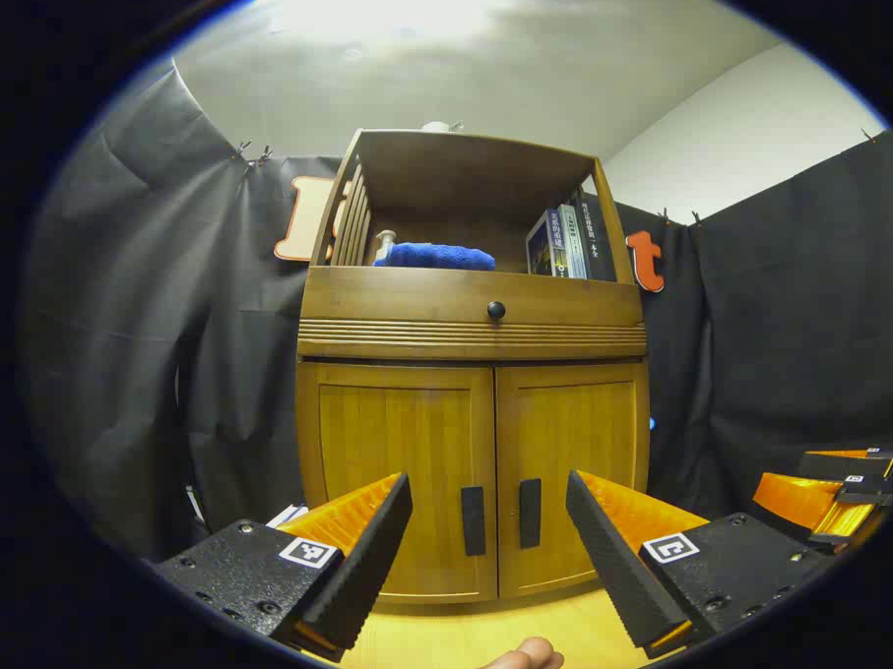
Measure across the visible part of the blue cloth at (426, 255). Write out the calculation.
Actual span ≈ 16.8 cm
Edge pixels: (388, 254), (494, 258)
Span in pixels = √((494 − 388)² + (258 − 254)²) = 106 px
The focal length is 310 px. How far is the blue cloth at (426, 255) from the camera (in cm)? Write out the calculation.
Depth = focal length × actual span ÷ span in pixels = 310 × 16.8 ÷ 106 = 49.1 cm
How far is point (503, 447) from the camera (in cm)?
40.6
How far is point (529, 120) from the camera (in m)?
1.680
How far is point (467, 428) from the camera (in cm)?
40.1
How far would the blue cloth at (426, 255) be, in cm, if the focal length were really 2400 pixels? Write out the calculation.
Depth = focal length × actual span ÷ span in pixels = 2400 × 16.8 ÷ 106 = 380.4 cm
